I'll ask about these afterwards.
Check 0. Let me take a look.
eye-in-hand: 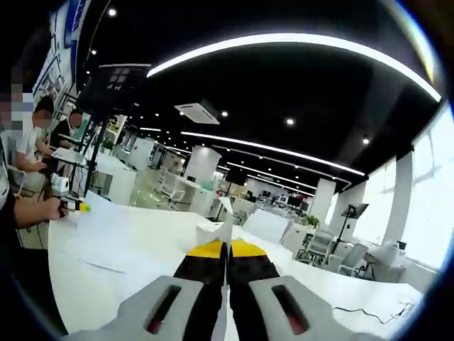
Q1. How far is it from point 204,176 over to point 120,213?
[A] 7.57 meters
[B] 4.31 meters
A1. [B] 4.31 meters

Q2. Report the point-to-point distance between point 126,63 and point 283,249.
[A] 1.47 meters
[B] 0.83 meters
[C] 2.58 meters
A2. [A] 1.47 meters

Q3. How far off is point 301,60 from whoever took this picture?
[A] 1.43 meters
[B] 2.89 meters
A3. [A] 1.43 meters

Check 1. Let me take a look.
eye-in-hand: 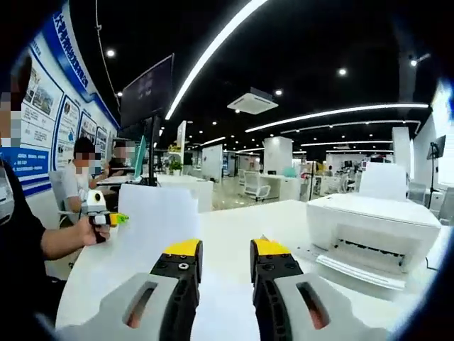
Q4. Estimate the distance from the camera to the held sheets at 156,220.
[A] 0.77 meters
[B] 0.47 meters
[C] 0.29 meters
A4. [C] 0.29 meters

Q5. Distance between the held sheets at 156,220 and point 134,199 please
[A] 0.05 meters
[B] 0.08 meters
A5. [B] 0.08 meters

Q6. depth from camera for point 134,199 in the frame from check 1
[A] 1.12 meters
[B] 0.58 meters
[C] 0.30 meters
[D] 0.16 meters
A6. [C] 0.30 meters

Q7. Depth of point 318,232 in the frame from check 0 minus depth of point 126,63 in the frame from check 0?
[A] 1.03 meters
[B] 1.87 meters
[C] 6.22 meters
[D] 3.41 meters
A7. [B] 1.87 meters

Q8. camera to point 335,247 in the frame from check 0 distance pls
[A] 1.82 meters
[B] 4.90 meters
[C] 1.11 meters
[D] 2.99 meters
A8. [A] 1.82 meters

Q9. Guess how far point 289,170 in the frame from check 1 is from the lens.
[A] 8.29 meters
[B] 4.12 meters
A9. [B] 4.12 meters

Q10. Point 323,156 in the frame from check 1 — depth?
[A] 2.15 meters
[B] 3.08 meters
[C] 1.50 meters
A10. [B] 3.08 meters

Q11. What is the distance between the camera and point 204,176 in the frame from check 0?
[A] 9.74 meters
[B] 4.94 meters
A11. [B] 4.94 meters

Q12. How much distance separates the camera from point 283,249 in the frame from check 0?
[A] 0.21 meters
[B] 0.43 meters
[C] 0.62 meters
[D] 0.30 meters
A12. [C] 0.62 meters

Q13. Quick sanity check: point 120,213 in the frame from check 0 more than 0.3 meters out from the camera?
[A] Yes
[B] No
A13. [A] Yes

